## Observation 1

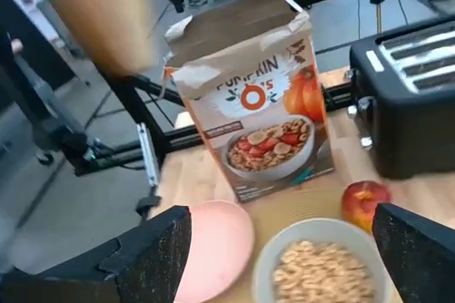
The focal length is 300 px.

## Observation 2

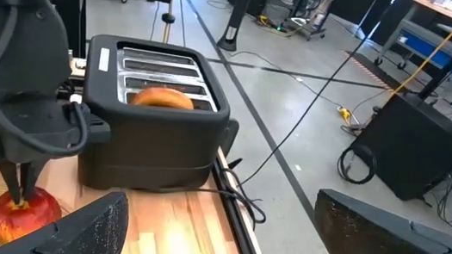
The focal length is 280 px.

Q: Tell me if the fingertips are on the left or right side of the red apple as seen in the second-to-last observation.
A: Left
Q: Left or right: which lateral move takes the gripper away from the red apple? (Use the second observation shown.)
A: Right
